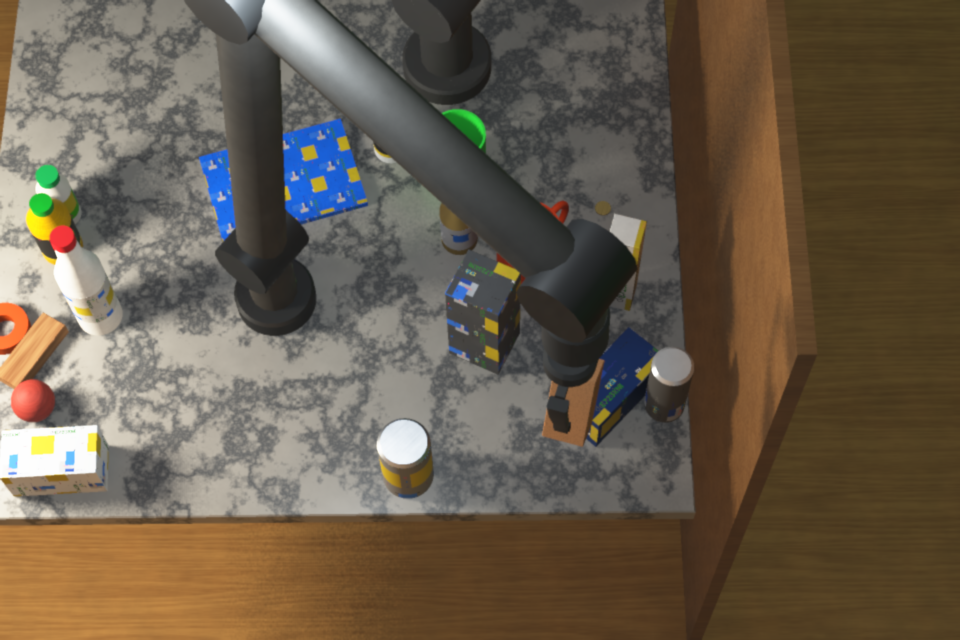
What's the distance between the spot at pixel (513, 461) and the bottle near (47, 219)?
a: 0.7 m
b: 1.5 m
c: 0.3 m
a: 0.7 m
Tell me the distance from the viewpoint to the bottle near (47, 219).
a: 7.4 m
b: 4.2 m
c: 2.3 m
c: 2.3 m
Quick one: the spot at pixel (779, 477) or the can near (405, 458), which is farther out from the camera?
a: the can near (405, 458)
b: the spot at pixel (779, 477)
b: the spot at pixel (779, 477)
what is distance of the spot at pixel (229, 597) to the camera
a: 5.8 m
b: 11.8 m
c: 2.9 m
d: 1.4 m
c: 2.9 m
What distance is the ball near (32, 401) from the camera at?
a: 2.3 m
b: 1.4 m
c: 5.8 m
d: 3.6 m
a: 2.3 m
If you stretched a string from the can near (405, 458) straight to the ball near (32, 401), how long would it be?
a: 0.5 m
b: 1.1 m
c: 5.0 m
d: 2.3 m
a: 0.5 m
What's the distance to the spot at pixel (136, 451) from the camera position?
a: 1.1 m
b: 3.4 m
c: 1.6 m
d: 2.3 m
d: 2.3 m
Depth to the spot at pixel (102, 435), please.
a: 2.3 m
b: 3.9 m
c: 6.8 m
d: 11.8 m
a: 2.3 m
